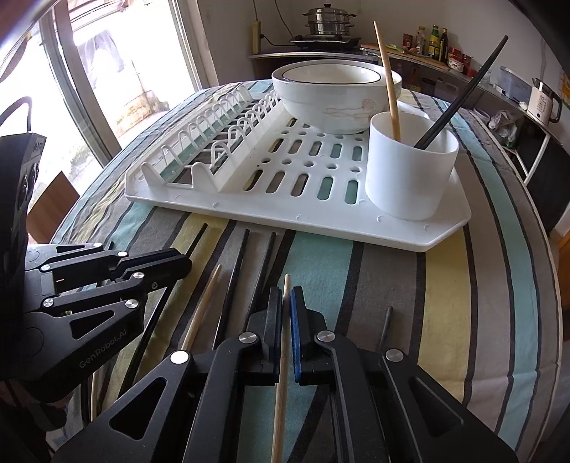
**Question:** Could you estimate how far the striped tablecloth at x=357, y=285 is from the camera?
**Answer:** about 13.7 cm

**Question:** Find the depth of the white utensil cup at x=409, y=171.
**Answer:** about 11.5 cm

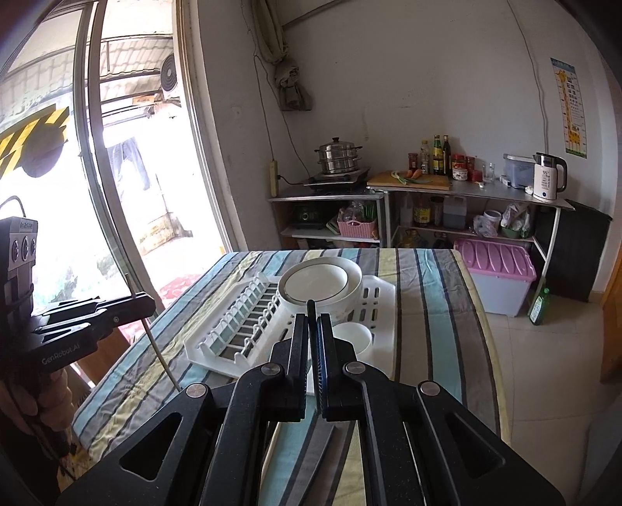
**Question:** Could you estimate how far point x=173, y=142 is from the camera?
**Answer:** about 234.2 cm

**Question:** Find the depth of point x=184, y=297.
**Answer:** about 60.8 cm

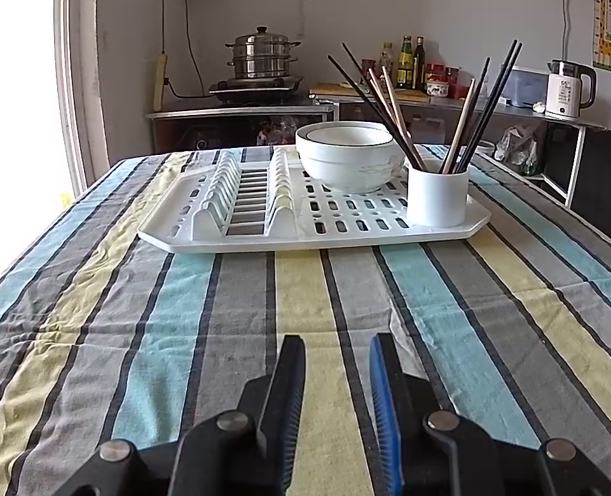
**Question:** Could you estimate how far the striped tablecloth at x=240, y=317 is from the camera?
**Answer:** about 29.6 cm

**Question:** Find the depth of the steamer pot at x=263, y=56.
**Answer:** about 141.5 cm

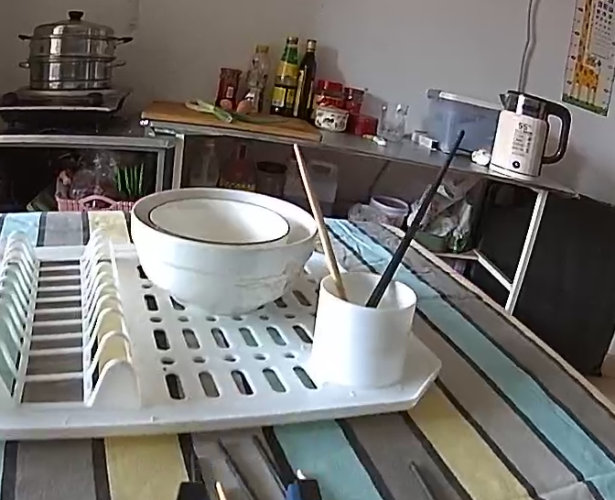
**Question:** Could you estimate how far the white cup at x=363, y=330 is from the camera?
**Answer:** about 36.4 cm

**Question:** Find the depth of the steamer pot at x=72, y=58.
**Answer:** about 132.1 cm

